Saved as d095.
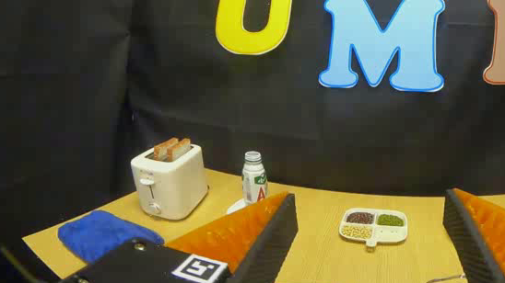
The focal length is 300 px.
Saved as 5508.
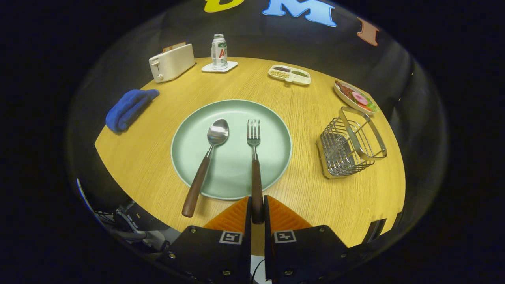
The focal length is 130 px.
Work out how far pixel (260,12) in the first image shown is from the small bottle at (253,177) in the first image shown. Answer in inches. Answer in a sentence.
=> In the real scene, pixel (260,12) in the first image shown and the small bottle at (253,177) in the first image shown are separated by 23.3 inches, point to point.
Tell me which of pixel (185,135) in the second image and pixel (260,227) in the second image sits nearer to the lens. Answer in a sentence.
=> Of pixel (185,135) in the second image and pixel (260,227) in the second image, the one in front from the camera's view is pixel (260,227) in the second image.
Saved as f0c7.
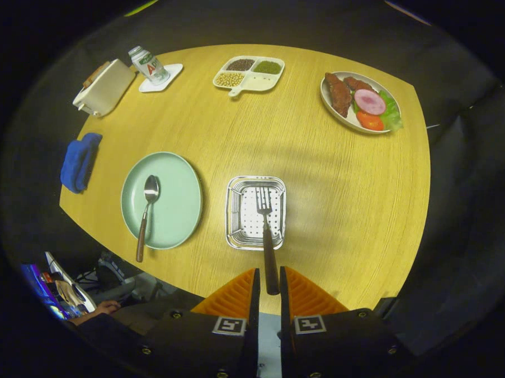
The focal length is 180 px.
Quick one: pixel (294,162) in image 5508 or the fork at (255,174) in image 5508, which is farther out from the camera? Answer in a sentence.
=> As for the fork at (255,174) in image 5508 and pixel (294,162) in image 5508, the farther away is pixel (294,162) in image 5508.
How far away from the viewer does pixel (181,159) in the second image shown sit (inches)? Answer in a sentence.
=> From where the picture was taken, pixel (181,159) in the second image shown is about 7.5 inches away.
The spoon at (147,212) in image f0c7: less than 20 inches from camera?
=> yes
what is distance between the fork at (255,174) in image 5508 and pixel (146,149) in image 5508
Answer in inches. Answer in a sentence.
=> The fork at (255,174) in image 5508 and pixel (146,149) in image 5508 sit about 9.9 inches from each other.
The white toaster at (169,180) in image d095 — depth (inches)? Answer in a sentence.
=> The camera is separated from the white toaster at (169,180) in image d095 by 27.6 inches.
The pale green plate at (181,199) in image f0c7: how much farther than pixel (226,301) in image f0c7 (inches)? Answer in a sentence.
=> Along the viewing axis, the pale green plate at (181,199) in image f0c7 lies beyond pixel (226,301) in image f0c7 by 9.8 inches.
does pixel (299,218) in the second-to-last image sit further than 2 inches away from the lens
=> yes
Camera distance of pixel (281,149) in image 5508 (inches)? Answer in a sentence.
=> Pixel (281,149) in image 5508 appears at a camera distance of 8.5 inches.
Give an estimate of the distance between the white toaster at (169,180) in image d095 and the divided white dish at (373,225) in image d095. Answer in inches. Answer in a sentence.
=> Measured point to point, the white toaster at (169,180) in image d095 and the divided white dish at (373,225) in image d095 are 19.2 inches apart.
